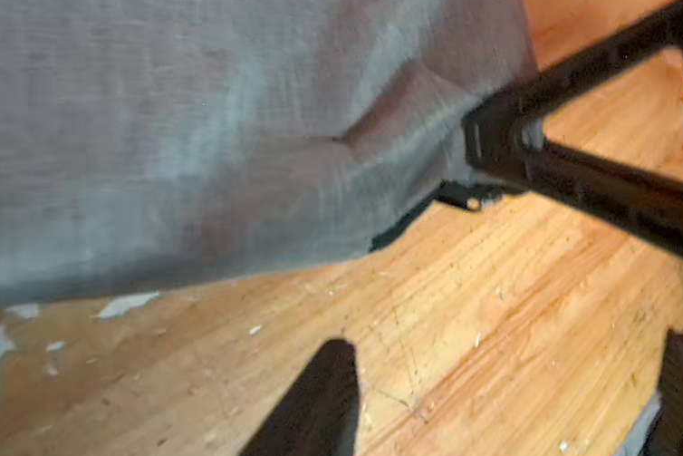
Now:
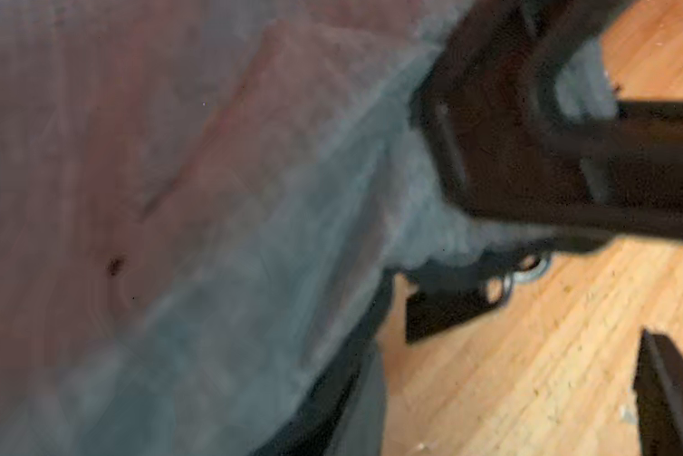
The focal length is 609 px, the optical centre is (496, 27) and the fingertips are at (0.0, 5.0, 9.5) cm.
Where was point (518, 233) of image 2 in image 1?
[492, 180]
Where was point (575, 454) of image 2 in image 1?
[465, 305]
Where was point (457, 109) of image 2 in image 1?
[483, 129]
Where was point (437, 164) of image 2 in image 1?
[467, 145]
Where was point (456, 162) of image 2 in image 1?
[477, 147]
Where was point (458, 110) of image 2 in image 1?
[483, 129]
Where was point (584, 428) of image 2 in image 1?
[474, 293]
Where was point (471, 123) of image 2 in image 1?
[487, 136]
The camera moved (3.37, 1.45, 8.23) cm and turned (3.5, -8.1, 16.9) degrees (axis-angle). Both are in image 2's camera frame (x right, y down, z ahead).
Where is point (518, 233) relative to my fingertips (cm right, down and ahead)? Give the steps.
In image 1: (492, 180)
Lens distortion: small
Without the rotation = (492, 180) rotated by (-3.5, 8.1, -16.9) degrees = (630, 204)
Parallax in x = 630 - 518 = 112 px
Pixels from centre = 630 - 496 = 134 px
Depth = (focal length * move right - pixels from centre * move ahead) / parallax = (609 * 3.37 - 134 * 8.23) / 112 = (2052.33 - 1102.82) / 112 = 949.51 / 112 = 8.5 cm
Right of the camera ~ 0.3 cm
Down from the camera ~ 2.7 cm
Offset = (right, down, depth) - fingertips = (0.3, 2.7, 8.5) - (0.0, 5.0, 9.5) = (0.3, -2.3, -1.0) cm
Would closing now pinch that exact spot? no
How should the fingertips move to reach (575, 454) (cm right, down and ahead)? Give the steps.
In image 1: (465, 305)
Lens distortion: small
Without the rotation = (465, 305) rotated by (-3.5, 8.1, -16.9) degrees = (642, 339)
Parallax in y = 339 - 454 = -115 px
Pixels from centre = 339 - 27 = 312 px
Depth = (focal length * move down - pixels from centre * move ahead) / parallax = (609 * 1.45 - 312 * 8.23) / (-115) = (883.05 - 2567.76) / (-115) = -1684.71 / (-115) = 14.6 cm
Right of the camera ~ 1.9 cm
Down from the camera ~ 9.6 cm
Offset = (right, down, depth) - fingertips = (1.9, 9.6, 14.6) - (0.0, 5.0, 9.5) = (1.9, 4.6, 5.1) cm
Would closing now pinch that exact spot? no
